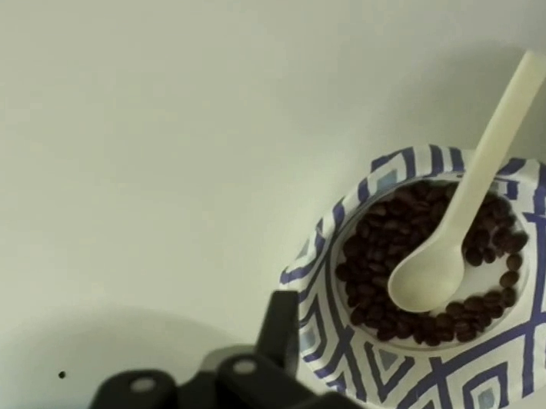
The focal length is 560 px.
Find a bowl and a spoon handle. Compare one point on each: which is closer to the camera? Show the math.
Bowl: pixel (455, 380), depth: about 29.6 cm
Spoon handle: pixel (489, 157), depth: about 21.8 cm
Depths: 21.8 < 29.6
Closer to the camera: spoon handle
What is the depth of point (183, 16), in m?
0.233
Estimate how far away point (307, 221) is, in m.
0.279
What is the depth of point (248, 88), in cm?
24.7
